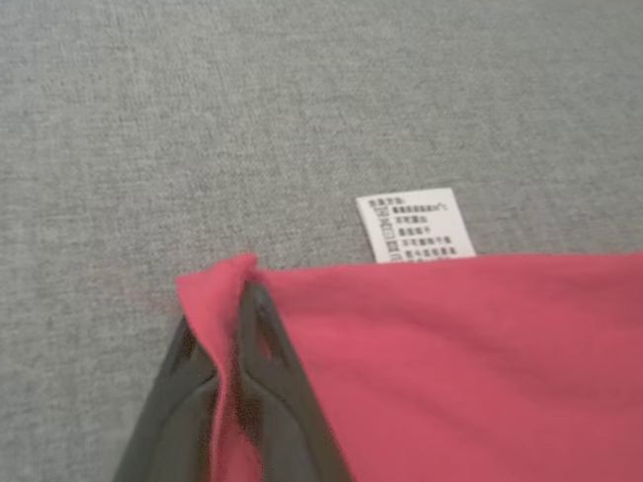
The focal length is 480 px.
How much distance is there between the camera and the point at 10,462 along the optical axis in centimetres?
7.4

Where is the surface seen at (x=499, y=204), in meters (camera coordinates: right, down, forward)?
(0.044, -0.009, 0.134)

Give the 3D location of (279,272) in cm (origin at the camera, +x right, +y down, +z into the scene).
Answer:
(-0.9, 0.7, 10.6)

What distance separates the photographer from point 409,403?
0.10 meters

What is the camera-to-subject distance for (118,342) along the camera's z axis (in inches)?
3.49

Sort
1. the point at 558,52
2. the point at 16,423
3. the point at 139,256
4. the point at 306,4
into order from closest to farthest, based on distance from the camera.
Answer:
the point at 16,423, the point at 139,256, the point at 306,4, the point at 558,52

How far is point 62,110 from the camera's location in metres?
0.11

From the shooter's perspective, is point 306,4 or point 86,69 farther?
point 306,4

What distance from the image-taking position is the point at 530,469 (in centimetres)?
10.0

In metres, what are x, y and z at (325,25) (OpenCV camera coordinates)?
(0.001, -0.067, 0.153)

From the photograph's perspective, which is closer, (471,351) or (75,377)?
(75,377)

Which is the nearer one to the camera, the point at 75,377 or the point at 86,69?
the point at 75,377

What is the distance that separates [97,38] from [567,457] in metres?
0.15

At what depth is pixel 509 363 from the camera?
0.363 ft

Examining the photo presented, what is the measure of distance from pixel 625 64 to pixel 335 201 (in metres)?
0.13

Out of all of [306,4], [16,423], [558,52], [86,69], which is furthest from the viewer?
[558,52]

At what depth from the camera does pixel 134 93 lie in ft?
0.39

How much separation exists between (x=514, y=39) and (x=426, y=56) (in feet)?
0.12

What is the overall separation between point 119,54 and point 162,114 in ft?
0.08

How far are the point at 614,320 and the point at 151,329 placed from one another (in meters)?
0.10

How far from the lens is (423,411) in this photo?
100mm

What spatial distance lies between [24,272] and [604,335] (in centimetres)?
12.9

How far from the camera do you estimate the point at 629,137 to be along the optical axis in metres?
0.16
